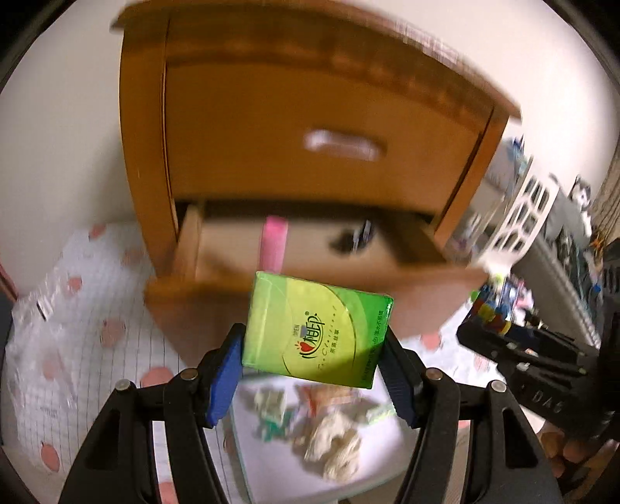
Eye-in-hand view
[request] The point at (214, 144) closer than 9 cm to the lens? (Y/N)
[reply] N.
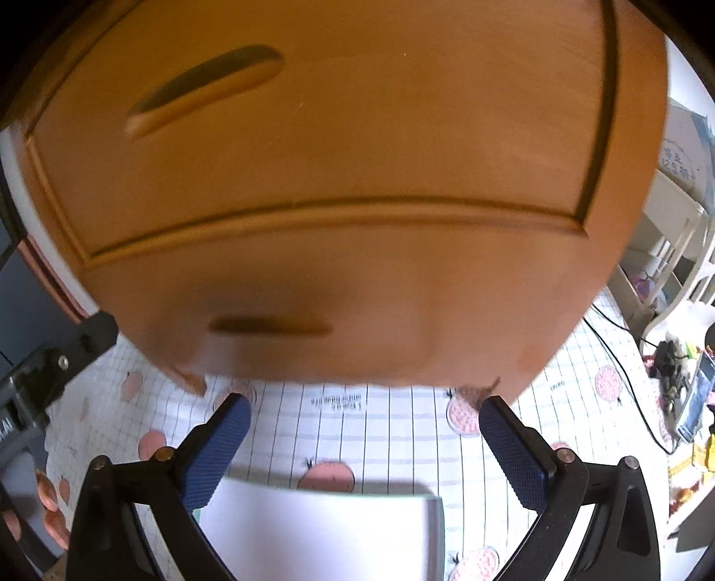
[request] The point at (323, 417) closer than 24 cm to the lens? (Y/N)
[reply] N.
